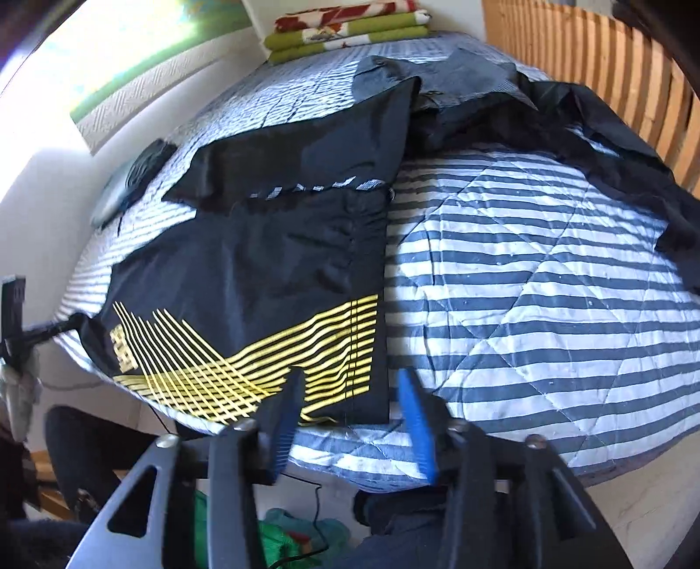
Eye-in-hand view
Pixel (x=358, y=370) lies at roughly 0.156 m from the camera.
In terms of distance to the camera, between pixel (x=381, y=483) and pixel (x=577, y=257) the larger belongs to pixel (x=577, y=257).
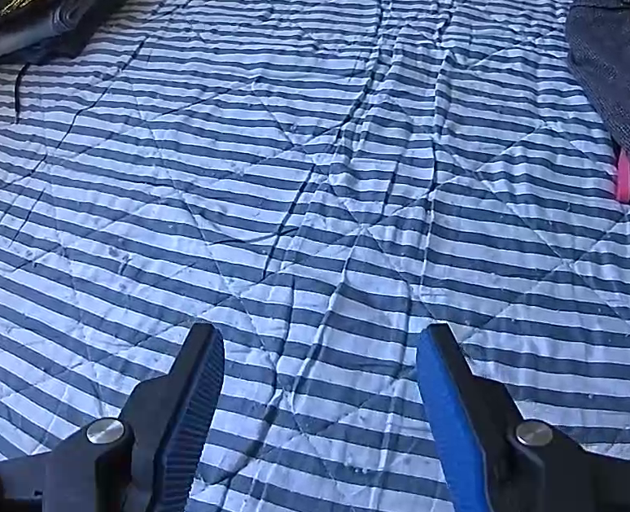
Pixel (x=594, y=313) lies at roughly 0.282 m from the camera.
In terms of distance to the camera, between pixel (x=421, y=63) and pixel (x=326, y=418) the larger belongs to pixel (x=421, y=63).
